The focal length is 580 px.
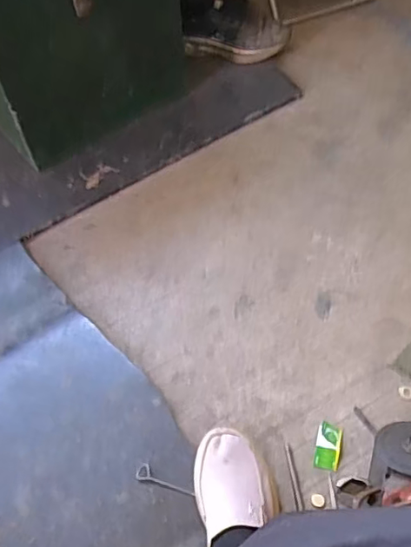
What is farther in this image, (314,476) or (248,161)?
(248,161)

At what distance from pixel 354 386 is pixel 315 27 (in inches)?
28.79

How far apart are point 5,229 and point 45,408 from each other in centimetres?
32.5

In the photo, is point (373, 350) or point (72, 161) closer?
point (373, 350)

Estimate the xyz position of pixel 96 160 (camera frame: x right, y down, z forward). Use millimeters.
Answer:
(-183, -186, 1024)

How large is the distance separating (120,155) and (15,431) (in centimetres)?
50.2

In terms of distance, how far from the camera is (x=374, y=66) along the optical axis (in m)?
1.113

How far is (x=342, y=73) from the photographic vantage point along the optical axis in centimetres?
111.1

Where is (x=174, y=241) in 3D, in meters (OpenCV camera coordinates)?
(-0.049, -0.047, 0.944)

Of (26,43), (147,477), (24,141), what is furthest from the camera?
(24,141)

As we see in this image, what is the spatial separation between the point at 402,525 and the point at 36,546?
1.589 ft

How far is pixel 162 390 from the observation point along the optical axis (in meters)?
0.792

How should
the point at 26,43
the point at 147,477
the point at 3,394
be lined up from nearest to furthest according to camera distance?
the point at 147,477 < the point at 3,394 < the point at 26,43

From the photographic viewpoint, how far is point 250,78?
1.111 metres

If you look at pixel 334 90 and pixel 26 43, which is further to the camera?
pixel 334 90

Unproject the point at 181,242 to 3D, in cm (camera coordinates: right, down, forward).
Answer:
(-3.8, -4.5, 94.2)

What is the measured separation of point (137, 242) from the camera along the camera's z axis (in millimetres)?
945

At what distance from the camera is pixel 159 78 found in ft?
3.464

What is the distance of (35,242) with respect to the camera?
3.081 ft

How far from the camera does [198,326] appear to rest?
33.48 inches

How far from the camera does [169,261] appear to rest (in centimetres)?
92.3

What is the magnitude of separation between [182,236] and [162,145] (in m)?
0.190

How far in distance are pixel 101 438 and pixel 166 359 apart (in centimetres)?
14.6
